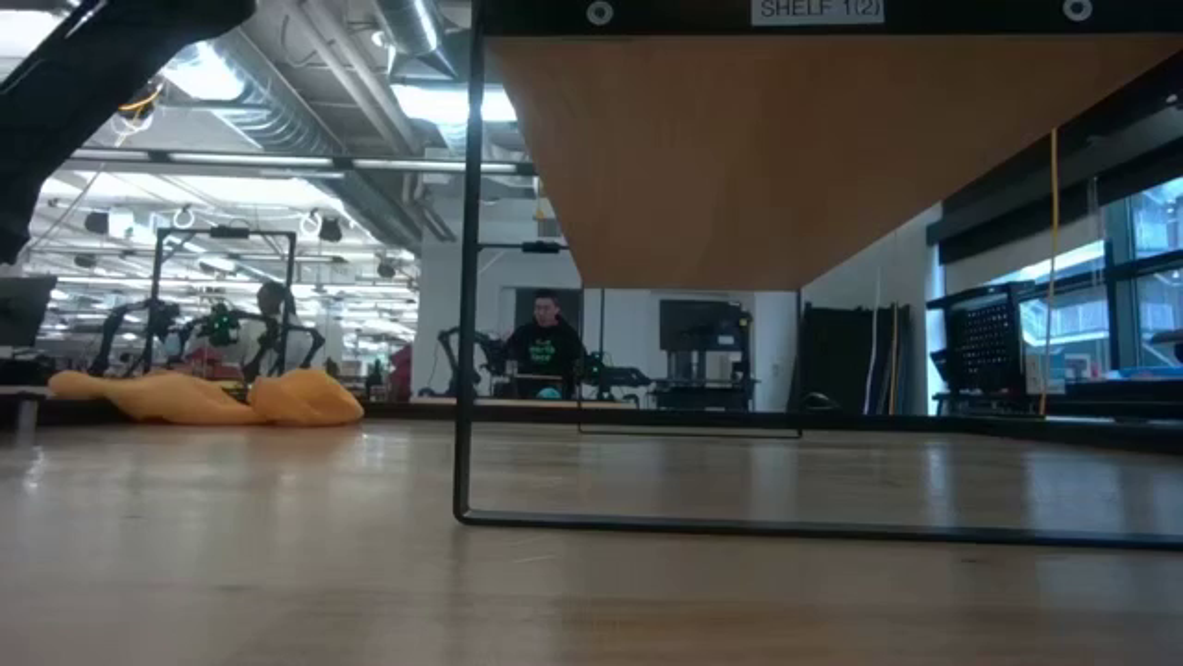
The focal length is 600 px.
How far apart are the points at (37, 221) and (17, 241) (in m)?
0.020
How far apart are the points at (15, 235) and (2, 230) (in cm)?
1.7
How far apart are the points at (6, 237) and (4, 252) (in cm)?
1.4
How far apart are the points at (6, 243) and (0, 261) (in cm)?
1.3
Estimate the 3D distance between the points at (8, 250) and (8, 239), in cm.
1.1
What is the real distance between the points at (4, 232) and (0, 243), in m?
0.010
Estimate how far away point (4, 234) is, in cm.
40.0
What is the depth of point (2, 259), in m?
0.411
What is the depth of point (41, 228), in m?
0.427
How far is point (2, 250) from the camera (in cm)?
40.8
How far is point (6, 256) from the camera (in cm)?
41.4
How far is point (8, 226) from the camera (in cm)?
39.7
